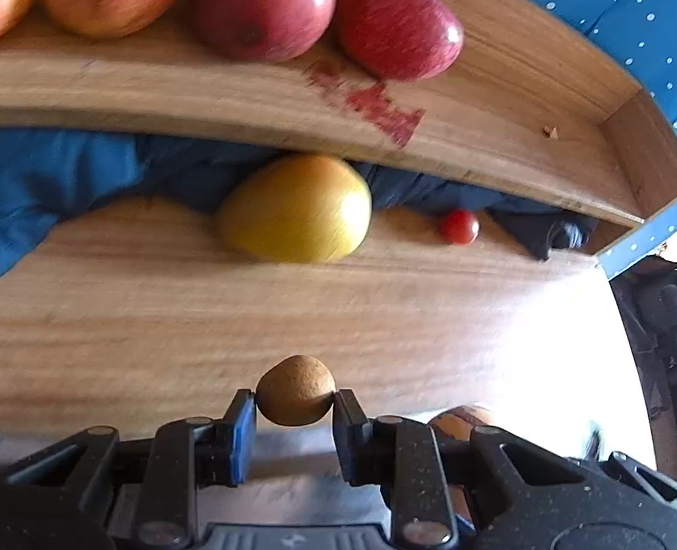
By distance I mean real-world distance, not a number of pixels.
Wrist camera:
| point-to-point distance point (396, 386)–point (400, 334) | 3 cm |
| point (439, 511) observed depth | 7 cm |
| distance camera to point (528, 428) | 26 cm |
